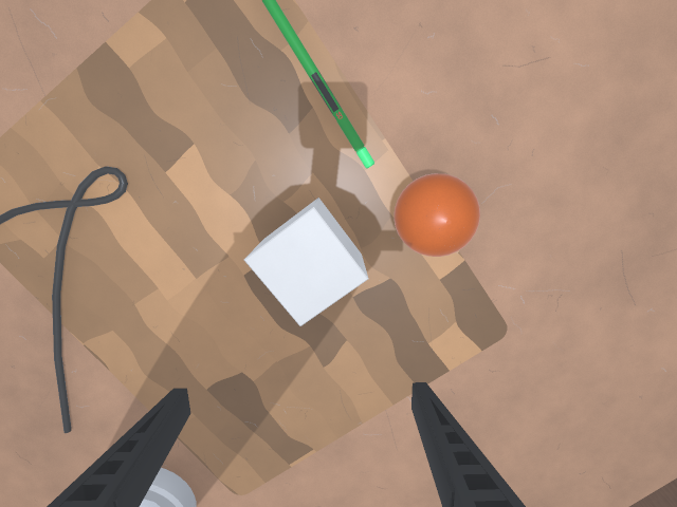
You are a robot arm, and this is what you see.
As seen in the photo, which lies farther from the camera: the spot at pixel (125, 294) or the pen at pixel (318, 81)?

spot at pixel (125, 294)

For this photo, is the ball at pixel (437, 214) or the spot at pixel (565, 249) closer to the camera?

ball at pixel (437, 214)

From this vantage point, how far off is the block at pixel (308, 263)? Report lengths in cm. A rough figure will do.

21

